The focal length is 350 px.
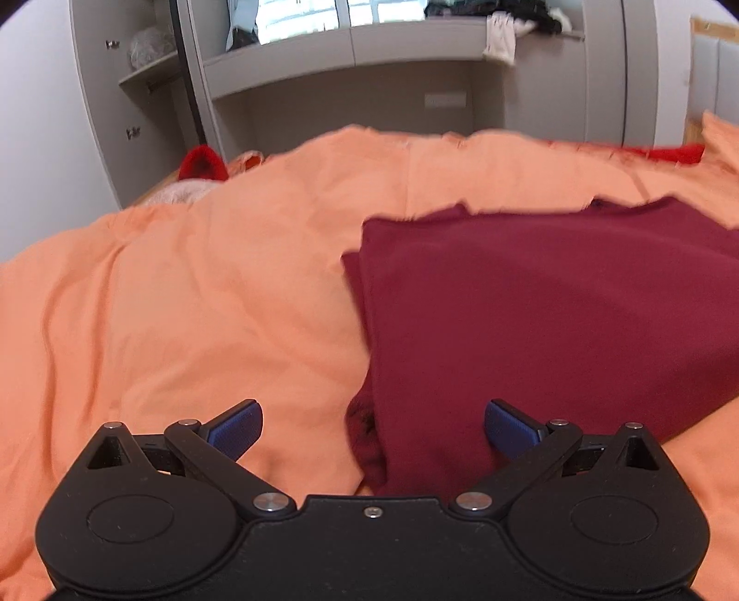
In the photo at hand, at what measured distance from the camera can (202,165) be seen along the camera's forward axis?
87.7 centimetres

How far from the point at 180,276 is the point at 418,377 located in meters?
0.264

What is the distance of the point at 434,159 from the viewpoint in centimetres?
44.0

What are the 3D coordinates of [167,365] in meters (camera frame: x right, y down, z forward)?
(-0.143, 0.031, 0.207)

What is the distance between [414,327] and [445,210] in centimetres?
16.0

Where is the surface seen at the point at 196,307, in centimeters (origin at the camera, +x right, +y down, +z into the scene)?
(-14.6, -1.0, 25.8)

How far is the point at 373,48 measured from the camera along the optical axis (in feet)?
3.797

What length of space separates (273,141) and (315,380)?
2086mm

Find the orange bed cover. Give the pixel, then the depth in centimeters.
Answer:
(208, 301), 27.3 centimeters

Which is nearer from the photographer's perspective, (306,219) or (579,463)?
(579,463)

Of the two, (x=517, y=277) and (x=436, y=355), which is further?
(x=517, y=277)

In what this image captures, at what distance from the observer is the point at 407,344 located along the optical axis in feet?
0.654

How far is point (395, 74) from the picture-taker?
163.5cm

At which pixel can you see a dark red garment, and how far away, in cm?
(530,315), 19.6 cm

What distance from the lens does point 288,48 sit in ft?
3.704

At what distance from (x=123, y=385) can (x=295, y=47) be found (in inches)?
61.11

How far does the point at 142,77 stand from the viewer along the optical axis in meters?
1.205

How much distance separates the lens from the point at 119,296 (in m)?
0.296

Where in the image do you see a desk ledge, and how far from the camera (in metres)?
[347,46], 1.146 metres

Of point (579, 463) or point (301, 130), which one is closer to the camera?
point (579, 463)
